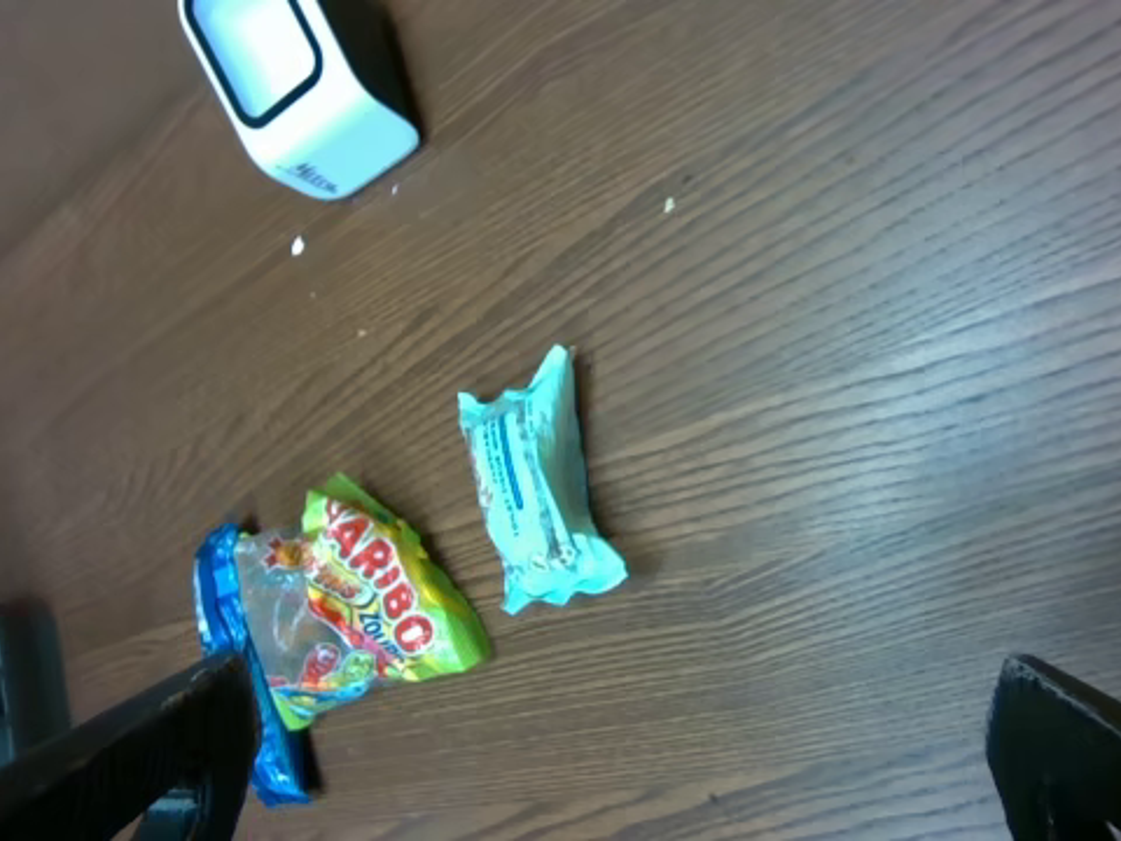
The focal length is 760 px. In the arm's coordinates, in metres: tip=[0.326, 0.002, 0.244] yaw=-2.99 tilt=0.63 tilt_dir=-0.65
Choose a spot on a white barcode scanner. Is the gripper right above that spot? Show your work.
White barcode scanner: pixel (302, 61)
Spot straight below the gripper: (896, 506)
Gap right in the picture: about -0.294 m
Gap up in the picture: about 0.229 m
Picture right, in the arm's axes = (cos(yaw), sin(yaw)) = (cos(-2.99), sin(-2.99)) = (-0.989, -0.151)
Picture up, in the arm's axes = (-sin(yaw), cos(yaw)) = (0.151, -0.989)
Move = gap right * picture right + gap up * picture up = -0.294 * (-0.989, -0.151) + 0.229 * (0.151, -0.989) = (0.325, -0.182) m
New position = tip + move = (0.326, 0.002) + (0.325, -0.182) = (0.651, -0.180) m
Distance to move = sqrt(0.325^2 + (-0.182)^2) = 0.372 m
Lined up (within 0.02 m)? 0.372 >= 0.02, so no
